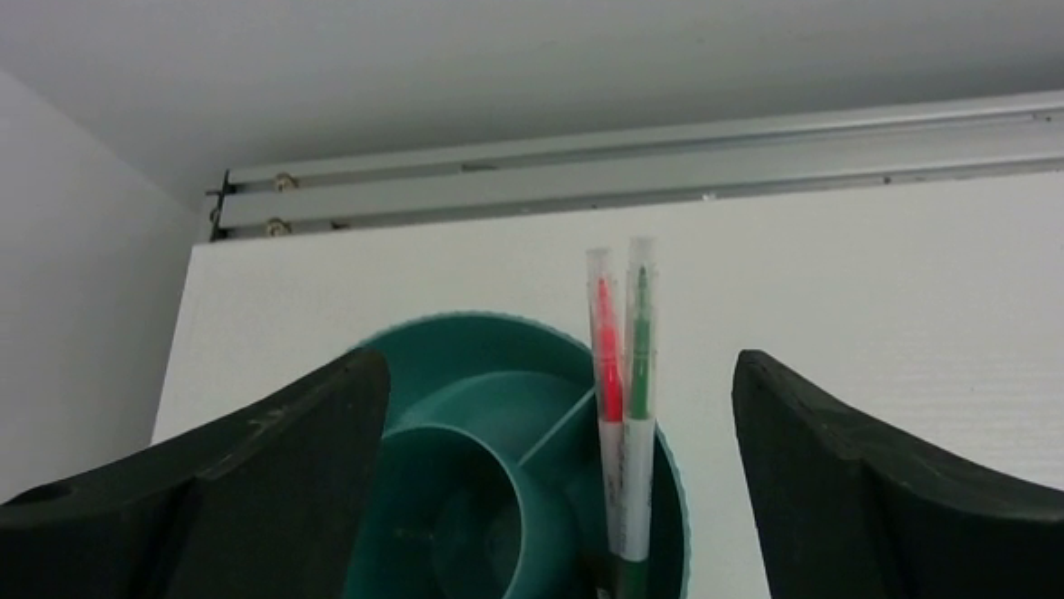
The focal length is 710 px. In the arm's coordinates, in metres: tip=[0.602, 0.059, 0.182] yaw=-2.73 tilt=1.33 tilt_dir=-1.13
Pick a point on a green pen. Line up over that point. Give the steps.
Green pen: pixel (637, 453)
Where the gripper would land: (601, 442)
Error right in the image ≈ 0.011 m
Error up in the image ≈ -0.004 m
Image right, in the arm's axes = (cos(yaw), sin(yaw)) = (cos(-2.73), sin(-2.73)) = (-0.916, -0.400)
Image up, in the arm's axes = (-sin(yaw), cos(yaw)) = (0.400, -0.916)
Move = error right × image right + error up × image up = 0.011 × (-0.916, -0.400) + (-0.004) × (0.400, -0.916) = (-0.012, -0.001) m
Goal = tip + move = (0.602, 0.059) + (-0.012, -0.001) = (0.590, 0.058) m
Length of the move = √((-0.012)² + (-0.001)²) = 0.012 m
Lined up to begin with (within 0.02 m)? 0.012 < 0.02, so yes
